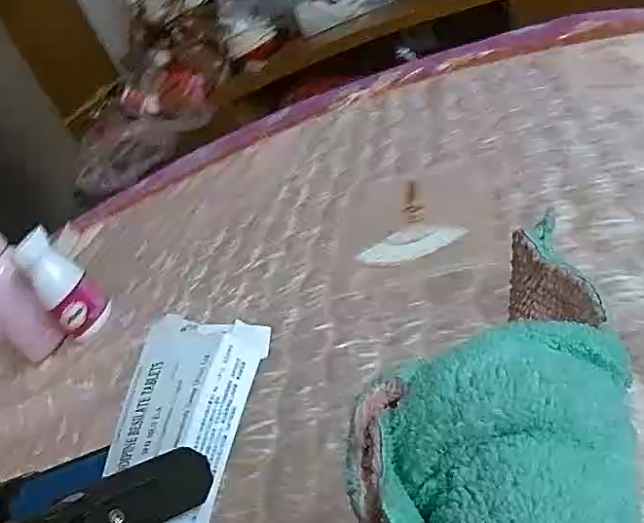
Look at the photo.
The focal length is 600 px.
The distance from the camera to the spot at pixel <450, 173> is 41 cm.
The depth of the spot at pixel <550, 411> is 9 cm.
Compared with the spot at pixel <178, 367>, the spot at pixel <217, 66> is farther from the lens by 137 cm.
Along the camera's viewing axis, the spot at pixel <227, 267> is 47 cm out.
